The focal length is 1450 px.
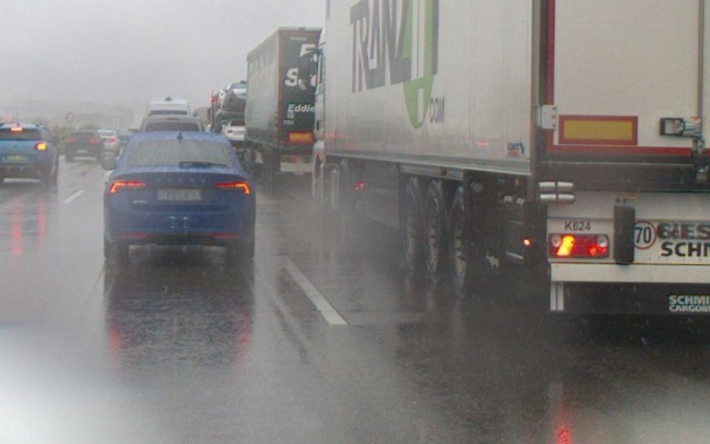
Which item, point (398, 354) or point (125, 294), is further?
point (125, 294)

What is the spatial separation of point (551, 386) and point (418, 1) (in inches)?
107

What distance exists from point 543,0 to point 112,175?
24.0 feet

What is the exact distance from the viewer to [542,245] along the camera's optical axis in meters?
10.3

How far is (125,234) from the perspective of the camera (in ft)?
50.9

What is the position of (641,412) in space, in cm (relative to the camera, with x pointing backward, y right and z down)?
(-809, 153, 97)

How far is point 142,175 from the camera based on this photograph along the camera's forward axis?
1563 centimetres

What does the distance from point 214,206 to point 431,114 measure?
5.91 m

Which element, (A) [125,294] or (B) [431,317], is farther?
(A) [125,294]

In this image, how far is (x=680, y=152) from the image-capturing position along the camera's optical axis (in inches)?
407

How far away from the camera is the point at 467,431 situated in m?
10.3

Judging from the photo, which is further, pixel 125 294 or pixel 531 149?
pixel 125 294

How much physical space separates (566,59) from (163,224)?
257 inches

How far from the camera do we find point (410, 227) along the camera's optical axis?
10249 mm

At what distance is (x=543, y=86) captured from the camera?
10.3m

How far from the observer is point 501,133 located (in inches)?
406

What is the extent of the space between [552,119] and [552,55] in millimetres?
422

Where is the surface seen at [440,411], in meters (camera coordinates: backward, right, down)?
(-10.27, 0.59, 1.25)

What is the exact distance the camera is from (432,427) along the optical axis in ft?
33.4

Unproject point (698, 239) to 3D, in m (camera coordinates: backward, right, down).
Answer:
(-10.46, 2.40, 0.10)

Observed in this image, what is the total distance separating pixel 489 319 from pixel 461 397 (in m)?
0.55
